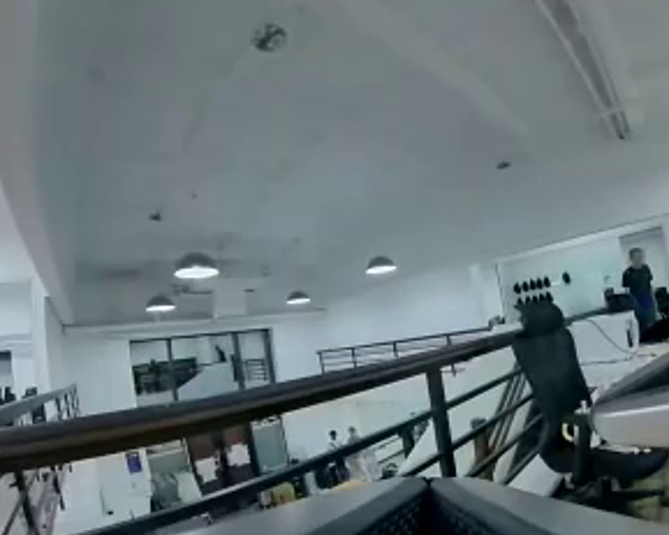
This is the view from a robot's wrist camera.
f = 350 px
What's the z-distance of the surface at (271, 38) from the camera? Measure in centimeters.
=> 201.7 cm
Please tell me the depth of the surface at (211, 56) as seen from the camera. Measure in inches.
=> 118.6 in
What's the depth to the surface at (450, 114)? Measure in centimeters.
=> 394.8 cm
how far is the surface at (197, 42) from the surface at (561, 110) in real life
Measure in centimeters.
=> 408.9 cm
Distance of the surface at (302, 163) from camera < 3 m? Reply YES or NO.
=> NO
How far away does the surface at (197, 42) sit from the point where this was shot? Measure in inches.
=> 111.5 in
